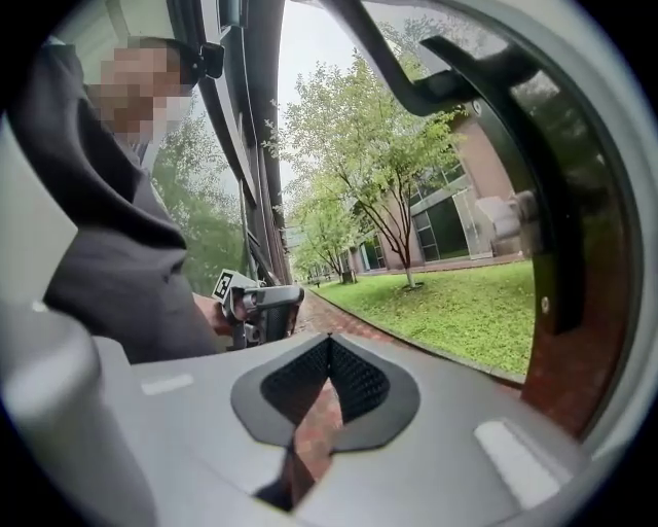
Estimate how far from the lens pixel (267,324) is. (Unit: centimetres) ~23.1cm
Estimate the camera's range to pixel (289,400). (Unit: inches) ~2.6in
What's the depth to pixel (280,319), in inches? ~9.4in
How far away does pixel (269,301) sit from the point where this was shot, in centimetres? ~23.2cm
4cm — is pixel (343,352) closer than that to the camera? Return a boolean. false
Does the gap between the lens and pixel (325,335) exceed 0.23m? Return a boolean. false
